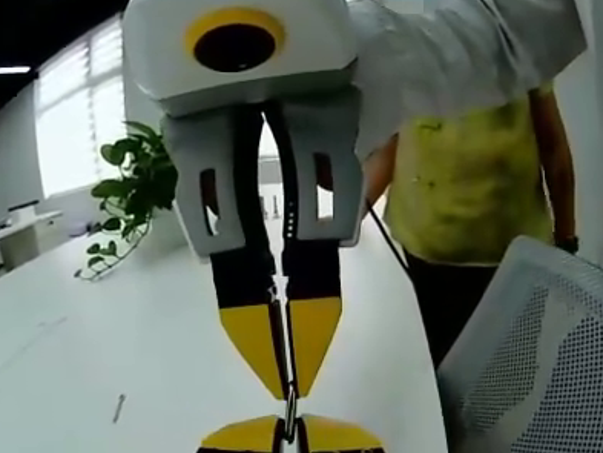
Find the distance between point (531, 200) and the camera. I need it in millimetres. Reply in plain English.
It's 511 mm away.

Which is farther away in this picture, point (141, 372) or point (266, 261)? Reply in plain English.
It's point (141, 372).

By what amount is point (180, 429) deeper than point (232, 189) in millimetres? Reply in plain English.
Point (180, 429) is farther by 103 mm.

What's the range from the camera to point (434, 243) in millimetres? Reply in plain English.
597 mm, roughly.

From the camera, how far is point (42, 421) in millimetres? Reply in plain English.
About 210 mm from the camera.

